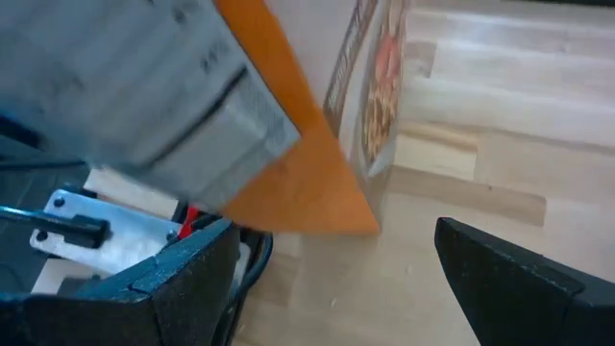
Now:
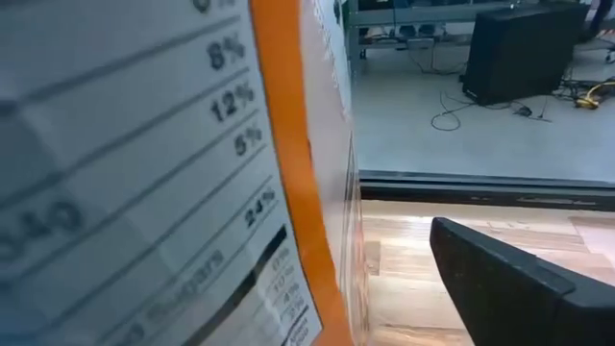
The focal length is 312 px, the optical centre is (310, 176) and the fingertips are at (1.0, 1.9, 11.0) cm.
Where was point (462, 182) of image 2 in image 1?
out of view
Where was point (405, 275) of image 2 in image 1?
[459, 79]
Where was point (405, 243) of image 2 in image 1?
[467, 46]
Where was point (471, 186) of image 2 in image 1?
out of view
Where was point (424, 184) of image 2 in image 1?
out of view
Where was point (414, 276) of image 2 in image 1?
[469, 80]
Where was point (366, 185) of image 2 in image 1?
out of view
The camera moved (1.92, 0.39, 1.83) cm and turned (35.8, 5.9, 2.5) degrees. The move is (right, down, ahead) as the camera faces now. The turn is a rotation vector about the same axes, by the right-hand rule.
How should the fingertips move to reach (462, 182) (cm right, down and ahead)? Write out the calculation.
Match in image 1: out of view, so can't triangulate
Depth by eye ≈ 32.8 cm
Right of the camera = (x - centre x) * depth / focal length = (462 - 310) * 32.8 / 312 = 16.0 cm
Down from the camera = (y - centre y) * depth / focal length = (182 - 176) * 32.8 / 312 = 0.6 cm
Offset = (right, down, depth) - fingertips = (16.0, 0.6, 32.8) - (1.0, 1.9, 11.0) = (15.0, -1.3, 21.8) cm
Between the fingers? no
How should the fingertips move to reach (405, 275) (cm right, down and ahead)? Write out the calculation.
Match in image 1: (459, 79)
Lens distortion: small, but the parallax is too slight for a reliable depth
Depth by eye ≈ 26.5 cm
Right of the camera = (x - centre x) * depth / focal length = (405 - 310) * 26.5 / 312 = 8.1 cm
Down from the camera = (y - centre y) * depth / focal length = (275 - 176) * 26.5 / 312 = 8.4 cm
Offset = (right, down, depth) - fingertips = (8.1, 8.4, 26.5) - (1.0, 1.9, 11.0) = (7.1, 6.5, 15.5) cm
Between the fingers? no
